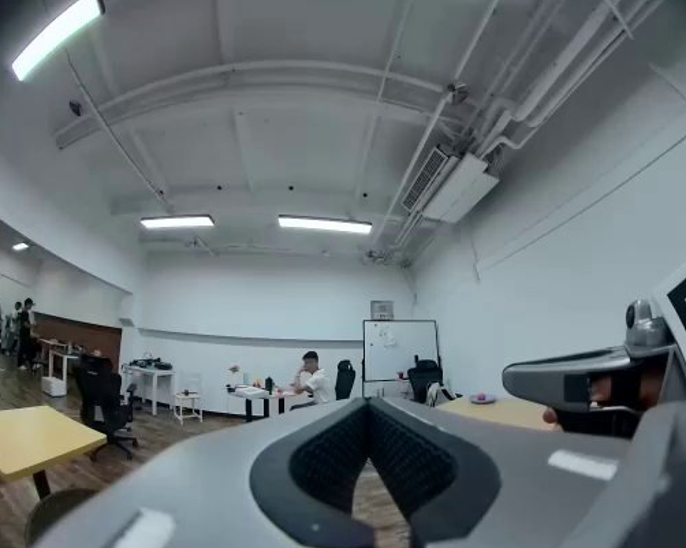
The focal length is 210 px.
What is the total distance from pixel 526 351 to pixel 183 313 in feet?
17.393

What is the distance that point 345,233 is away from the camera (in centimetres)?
371.2

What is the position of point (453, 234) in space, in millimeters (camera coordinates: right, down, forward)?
(1647, -635, 2851)

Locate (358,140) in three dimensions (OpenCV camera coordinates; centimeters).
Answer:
(15.3, -158.1, 223.4)

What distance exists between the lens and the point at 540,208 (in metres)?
1.431

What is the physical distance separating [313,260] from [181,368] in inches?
131.40

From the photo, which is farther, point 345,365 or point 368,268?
point 368,268

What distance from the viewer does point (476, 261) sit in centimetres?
232.7

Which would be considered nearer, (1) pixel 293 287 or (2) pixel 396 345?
(2) pixel 396 345

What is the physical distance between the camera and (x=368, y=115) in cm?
195.1

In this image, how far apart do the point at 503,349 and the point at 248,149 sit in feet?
12.333

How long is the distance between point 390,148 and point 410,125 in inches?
14.68

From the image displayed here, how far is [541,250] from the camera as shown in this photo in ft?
4.650

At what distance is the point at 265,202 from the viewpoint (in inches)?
119.05

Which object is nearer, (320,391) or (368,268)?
(320,391)

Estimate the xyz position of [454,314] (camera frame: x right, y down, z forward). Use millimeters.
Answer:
(1609, 576, 2671)

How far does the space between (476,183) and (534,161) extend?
67.2 cm

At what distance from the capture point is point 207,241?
3.710 metres

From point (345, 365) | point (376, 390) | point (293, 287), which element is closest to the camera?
point (345, 365)

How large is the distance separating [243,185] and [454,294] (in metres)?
3.456

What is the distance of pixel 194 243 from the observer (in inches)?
131.22

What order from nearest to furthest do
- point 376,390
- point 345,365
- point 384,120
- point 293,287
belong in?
point 384,120, point 345,365, point 376,390, point 293,287

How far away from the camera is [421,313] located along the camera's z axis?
3.618 metres
